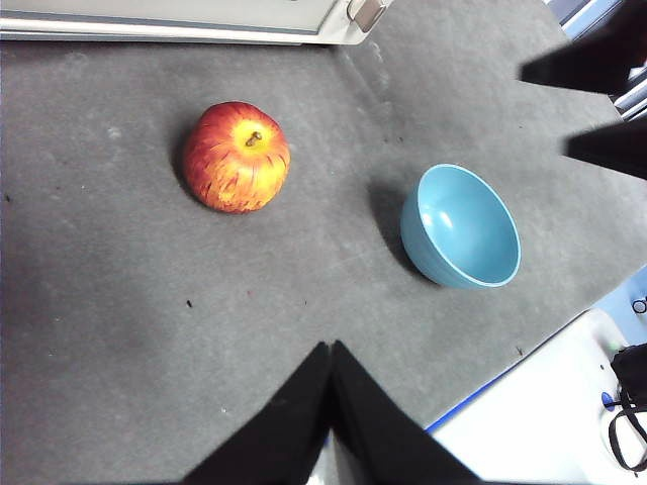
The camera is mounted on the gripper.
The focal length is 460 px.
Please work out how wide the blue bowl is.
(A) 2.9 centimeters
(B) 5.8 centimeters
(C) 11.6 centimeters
(C) 11.6 centimeters
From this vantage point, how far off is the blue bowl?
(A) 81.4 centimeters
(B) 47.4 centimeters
(B) 47.4 centimeters
